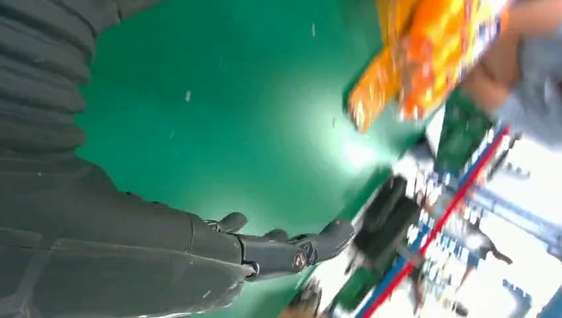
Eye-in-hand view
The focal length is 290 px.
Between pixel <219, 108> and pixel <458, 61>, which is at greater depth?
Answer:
pixel <458, 61>
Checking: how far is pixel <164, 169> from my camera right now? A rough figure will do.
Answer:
around 285 millimeters
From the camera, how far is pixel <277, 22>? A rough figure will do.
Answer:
around 284 millimeters
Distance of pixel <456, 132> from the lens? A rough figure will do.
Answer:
around 2673 millimeters
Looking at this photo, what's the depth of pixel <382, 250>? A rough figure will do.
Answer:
around 931 millimeters
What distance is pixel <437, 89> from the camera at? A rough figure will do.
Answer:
around 516 millimeters
